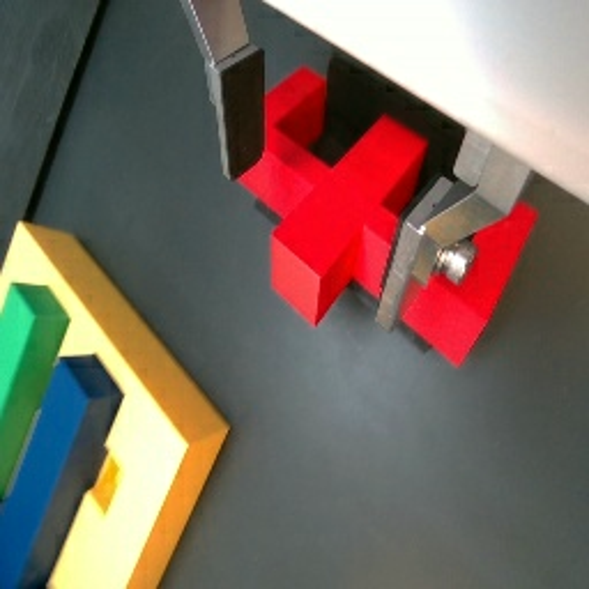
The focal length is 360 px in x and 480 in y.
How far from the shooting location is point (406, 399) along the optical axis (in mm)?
232

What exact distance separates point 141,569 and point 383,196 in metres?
0.250

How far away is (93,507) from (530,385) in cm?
29.9

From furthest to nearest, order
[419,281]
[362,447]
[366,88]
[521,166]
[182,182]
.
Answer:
[182,182], [362,447], [366,88], [419,281], [521,166]

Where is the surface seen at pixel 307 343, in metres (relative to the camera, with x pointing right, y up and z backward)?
(0.014, -0.025, -0.261)

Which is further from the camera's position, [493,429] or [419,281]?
[493,429]

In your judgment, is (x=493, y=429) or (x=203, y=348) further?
(x=203, y=348)

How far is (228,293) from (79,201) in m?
0.196

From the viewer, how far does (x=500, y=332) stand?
212 mm

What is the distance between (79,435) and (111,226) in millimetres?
164

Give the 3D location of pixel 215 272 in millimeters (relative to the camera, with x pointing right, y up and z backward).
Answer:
(-59, 15, -295)

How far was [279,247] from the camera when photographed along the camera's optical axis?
0.563 ft

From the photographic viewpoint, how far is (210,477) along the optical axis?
287mm

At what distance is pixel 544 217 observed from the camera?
207 mm

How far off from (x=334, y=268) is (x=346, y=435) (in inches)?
4.47

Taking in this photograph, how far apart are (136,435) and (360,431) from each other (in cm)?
15.4

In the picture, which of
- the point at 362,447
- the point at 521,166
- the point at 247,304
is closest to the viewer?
the point at 521,166

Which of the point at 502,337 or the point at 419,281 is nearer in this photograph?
the point at 419,281

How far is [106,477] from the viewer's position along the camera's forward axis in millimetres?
278

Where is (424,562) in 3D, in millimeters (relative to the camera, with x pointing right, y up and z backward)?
(85, -124, -222)

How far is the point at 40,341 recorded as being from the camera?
0.270 meters

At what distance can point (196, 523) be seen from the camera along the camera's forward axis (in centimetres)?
29.0

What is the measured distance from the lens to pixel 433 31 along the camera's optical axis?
2.48 inches
